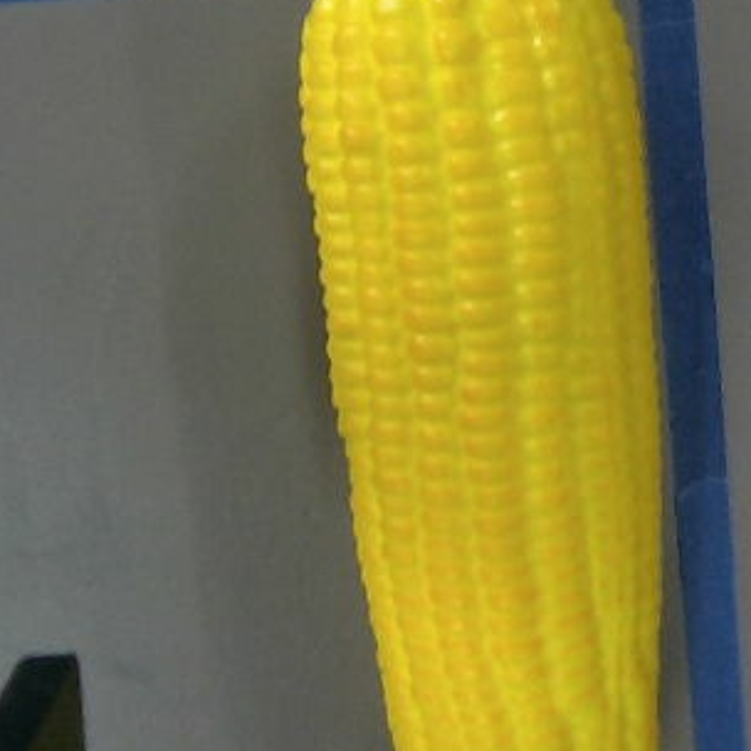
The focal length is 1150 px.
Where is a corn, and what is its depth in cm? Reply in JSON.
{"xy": [468, 75], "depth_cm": 15.4}
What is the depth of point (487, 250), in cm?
15.7
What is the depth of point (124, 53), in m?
0.19
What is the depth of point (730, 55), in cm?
20.1
